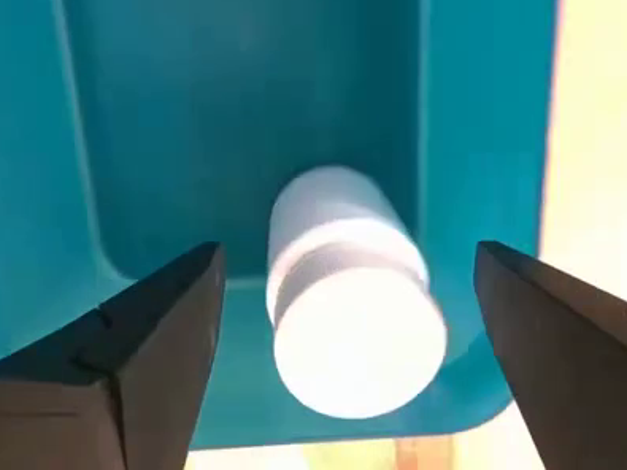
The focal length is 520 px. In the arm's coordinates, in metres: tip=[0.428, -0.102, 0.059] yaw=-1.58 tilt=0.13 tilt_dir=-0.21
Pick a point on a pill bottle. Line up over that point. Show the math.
Pill bottle: at (346, 296)
Spot straight below the gripper: (362, 269)
Gap right in the picture: about -0.004 m
Gap up in the picture: about -0.003 m
Picture right, in the arm's axes = (cos(yaw), sin(yaw)) = (cos(-1.58), sin(-1.58)) = (-0.009, -1.000)
Picture up, in the arm's axes = (-sin(yaw), cos(yaw)) = (1.000, -0.009)
Move = gap right * picture right + gap up * picture up = -0.004 * (-0.009, -1.000) + (-0.003) * (1.000, -0.009) = (-0.003, 0.004) m
New position = tip + move = (0.428, -0.102) + (-0.003, 0.004) = (0.425, -0.098) m
Distance to move = sqrt((-0.003)^2 + 0.004^2) = 0.005 m
Lined up already (within 0.02 m)? 0.005 < 0.02, so yes
